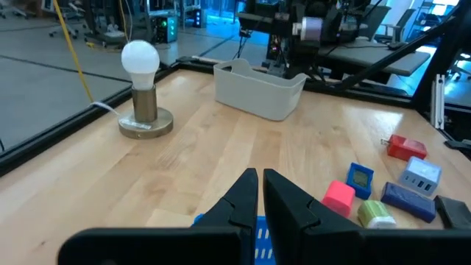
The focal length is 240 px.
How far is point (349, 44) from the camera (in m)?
1.142
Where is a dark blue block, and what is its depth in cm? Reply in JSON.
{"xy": [398, 197], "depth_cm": 33.0}
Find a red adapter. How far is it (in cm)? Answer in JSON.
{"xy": [405, 147], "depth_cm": 44.1}
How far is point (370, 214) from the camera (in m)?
0.286
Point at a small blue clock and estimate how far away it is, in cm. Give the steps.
Pixel: (360, 173)
Endpoints: (347, 177), (370, 184)
Size in the image = sqrt((370 - 347)**2 + (184 - 177)**2) = 24 px
Actual size ~ 3.4 cm
Depth = focal length * actual size / size in the image = 240 * 3.4 / 24 = 34.0 cm
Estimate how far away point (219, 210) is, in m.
0.068
